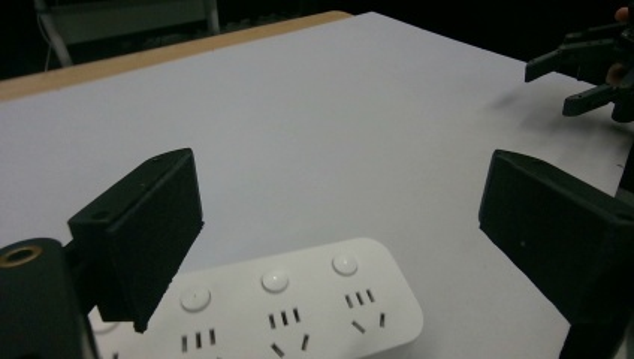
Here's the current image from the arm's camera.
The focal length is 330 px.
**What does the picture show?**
A dark gripper's open jaws hover over a white power strip on a pale-covered table, with part of another dark gripper at the upper right.

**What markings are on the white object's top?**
It has groups of dark slots, with a round button above each group.

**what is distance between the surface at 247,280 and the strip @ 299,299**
0.031 m

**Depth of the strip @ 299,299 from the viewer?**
0.174 m

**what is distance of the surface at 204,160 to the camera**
0.305 m

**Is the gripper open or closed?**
The gripper is open, with its two dark jaws spread well apart.

